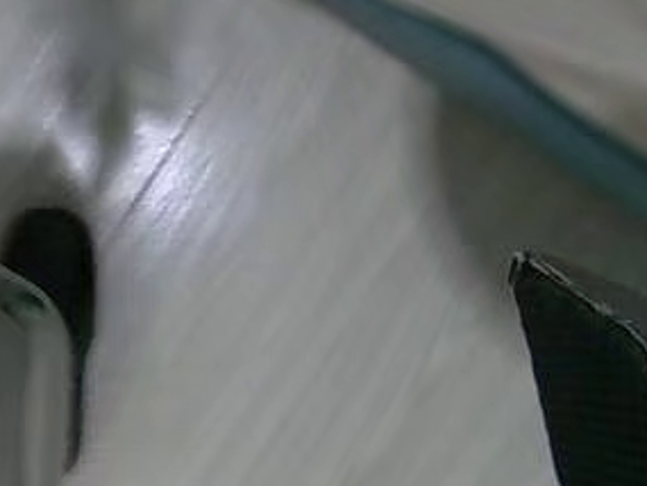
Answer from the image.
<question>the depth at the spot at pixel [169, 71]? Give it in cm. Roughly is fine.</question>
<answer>Estimated at 65 cm.</answer>
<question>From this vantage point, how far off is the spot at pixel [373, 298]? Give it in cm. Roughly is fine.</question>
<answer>About 73 cm from the camera.</answer>
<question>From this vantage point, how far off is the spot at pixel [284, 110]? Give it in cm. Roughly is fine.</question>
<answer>That's 68 cm.</answer>
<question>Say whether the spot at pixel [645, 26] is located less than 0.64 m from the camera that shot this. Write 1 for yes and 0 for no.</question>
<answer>1</answer>
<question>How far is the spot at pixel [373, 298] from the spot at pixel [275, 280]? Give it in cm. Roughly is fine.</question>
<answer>Just about 8 cm.</answer>
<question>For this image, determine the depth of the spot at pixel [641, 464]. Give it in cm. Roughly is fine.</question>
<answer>Its depth is about 9 cm.</answer>
